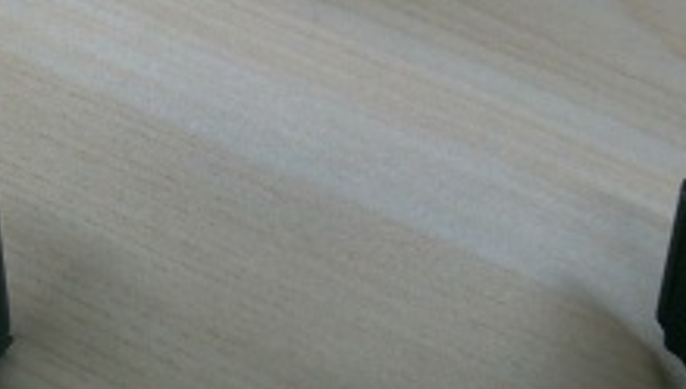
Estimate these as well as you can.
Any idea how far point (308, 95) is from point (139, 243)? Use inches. 1.5 inches.
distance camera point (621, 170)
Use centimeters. 11.9 centimeters.
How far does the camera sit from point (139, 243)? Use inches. 4.1 inches.
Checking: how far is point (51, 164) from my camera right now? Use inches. 4.3 inches.
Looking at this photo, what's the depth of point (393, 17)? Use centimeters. 12.8 centimeters.
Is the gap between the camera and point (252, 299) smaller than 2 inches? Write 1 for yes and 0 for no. 0
